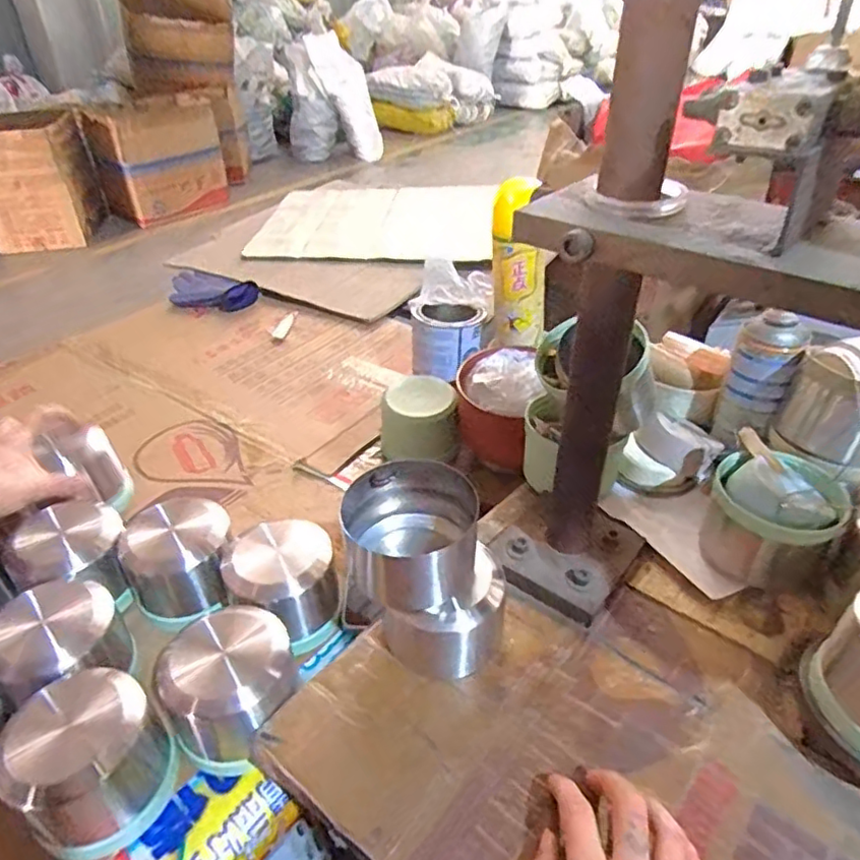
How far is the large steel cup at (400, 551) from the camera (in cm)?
51.7
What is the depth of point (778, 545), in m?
0.546
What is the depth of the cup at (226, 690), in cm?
51.7
